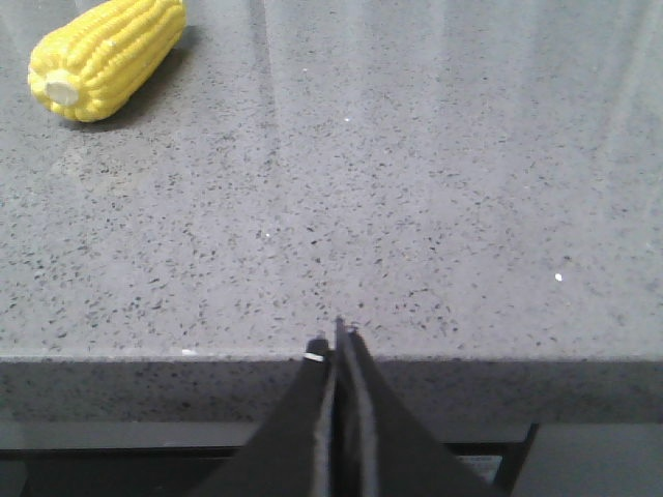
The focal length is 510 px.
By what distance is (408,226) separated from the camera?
211 mm

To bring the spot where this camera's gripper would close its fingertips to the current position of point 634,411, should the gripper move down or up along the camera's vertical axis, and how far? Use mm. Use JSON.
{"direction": "down", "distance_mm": 26}

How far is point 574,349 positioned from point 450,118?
160 mm

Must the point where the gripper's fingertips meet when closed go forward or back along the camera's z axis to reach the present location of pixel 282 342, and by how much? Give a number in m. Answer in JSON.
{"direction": "forward", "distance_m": 0.050}

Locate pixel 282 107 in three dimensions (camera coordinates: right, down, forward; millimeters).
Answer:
(-27, -77, 303)

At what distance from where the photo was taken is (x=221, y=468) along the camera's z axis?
6.8 cm

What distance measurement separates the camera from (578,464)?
0.607 feet

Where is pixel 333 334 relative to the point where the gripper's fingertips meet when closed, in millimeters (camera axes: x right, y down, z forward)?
(-1, 1, 52)

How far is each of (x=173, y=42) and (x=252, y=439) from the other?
341 millimetres

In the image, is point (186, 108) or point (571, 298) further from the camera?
point (186, 108)

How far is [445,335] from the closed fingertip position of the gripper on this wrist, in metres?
0.061

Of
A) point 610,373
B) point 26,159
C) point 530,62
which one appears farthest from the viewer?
point 530,62

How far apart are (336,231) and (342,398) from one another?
12.4 centimetres

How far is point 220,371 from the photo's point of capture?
165mm

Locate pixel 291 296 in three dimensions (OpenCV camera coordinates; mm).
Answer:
(-13, 22, 182)

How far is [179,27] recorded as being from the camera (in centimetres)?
36.6

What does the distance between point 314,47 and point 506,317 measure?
0.908 feet

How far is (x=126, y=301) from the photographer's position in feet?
0.600

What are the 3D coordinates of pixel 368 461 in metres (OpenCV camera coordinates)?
(0.005, 0.030, 0.068)

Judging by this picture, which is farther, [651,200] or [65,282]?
[651,200]

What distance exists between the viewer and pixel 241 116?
0.967 feet

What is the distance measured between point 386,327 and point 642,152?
0.171 metres

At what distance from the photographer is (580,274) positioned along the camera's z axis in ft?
0.611

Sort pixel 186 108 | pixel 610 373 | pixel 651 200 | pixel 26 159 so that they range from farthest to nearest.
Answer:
pixel 186 108
pixel 26 159
pixel 651 200
pixel 610 373

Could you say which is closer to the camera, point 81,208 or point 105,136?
point 81,208

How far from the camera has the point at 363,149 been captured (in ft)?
0.857

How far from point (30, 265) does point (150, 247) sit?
45mm
